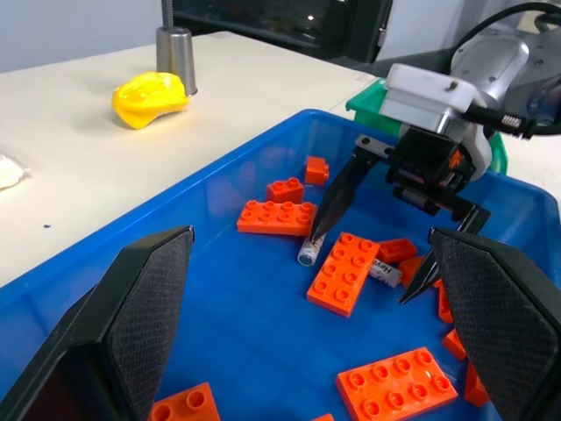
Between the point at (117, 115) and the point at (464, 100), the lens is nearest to the point at (464, 100).
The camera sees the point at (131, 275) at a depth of 67 mm.
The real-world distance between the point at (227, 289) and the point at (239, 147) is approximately 108 mm.
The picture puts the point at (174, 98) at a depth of 412 mm.
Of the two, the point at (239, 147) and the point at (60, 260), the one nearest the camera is the point at (60, 260).
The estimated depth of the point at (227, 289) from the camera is 229 mm.
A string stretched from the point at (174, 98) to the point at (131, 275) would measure 389 mm.
